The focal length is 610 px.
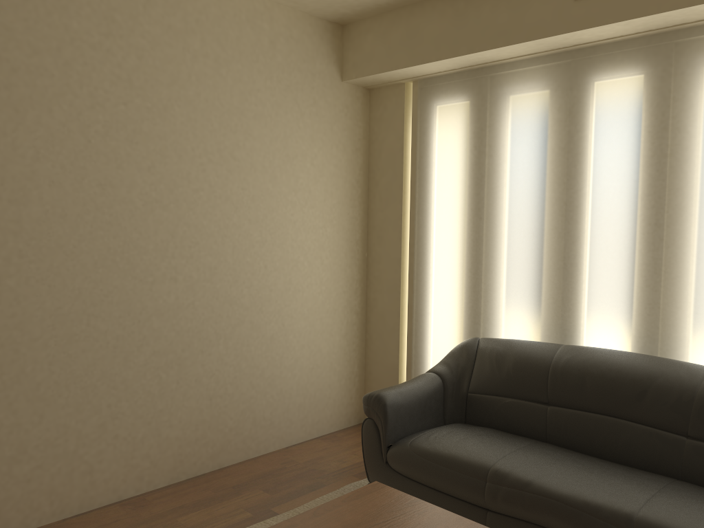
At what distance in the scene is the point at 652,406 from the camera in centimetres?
288

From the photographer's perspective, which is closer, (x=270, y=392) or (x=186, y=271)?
(x=186, y=271)

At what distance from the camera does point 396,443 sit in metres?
3.25

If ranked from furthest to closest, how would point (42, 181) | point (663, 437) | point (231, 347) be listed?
point (231, 347) → point (42, 181) → point (663, 437)

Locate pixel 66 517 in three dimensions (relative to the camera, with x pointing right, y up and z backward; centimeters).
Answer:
(-150, -133, -321)

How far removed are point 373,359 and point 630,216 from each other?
2.19 m

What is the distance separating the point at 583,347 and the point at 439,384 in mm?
840

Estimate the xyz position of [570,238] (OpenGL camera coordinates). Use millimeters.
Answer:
(1280, 147, -3574)

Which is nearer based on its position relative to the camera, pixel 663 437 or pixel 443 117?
pixel 663 437

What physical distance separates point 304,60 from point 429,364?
2.29 metres

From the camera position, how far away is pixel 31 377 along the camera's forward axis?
3044mm

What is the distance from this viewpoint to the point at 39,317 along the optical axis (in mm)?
3053

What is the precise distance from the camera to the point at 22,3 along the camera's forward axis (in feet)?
9.57

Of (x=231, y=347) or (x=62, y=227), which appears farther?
(x=231, y=347)

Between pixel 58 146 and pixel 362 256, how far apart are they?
2.33 metres

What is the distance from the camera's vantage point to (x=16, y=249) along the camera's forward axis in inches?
117

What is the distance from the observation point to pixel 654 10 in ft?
9.67

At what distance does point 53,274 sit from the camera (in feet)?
10.1

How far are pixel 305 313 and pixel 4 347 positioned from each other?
1.93m

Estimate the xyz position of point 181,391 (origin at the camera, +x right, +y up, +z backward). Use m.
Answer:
(-1.02, -0.76, -3.65)

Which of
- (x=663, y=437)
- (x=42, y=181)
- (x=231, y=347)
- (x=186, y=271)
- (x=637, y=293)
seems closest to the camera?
(x=663, y=437)

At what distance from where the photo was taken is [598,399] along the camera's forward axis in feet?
10.0

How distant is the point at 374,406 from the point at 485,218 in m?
1.46
